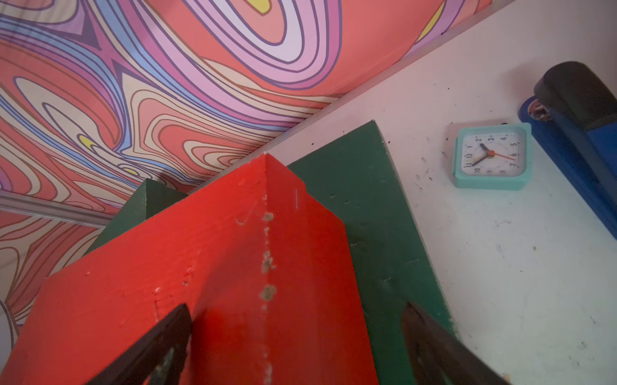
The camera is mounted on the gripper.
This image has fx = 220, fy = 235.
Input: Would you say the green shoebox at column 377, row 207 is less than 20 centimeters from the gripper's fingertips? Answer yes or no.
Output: yes
